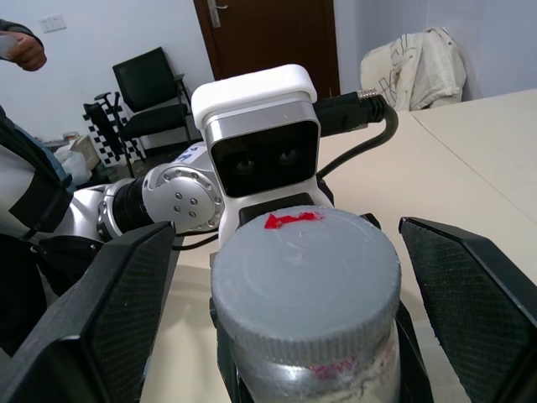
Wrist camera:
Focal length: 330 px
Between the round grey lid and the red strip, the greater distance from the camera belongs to the red strip.
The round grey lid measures 4.3 cm across.
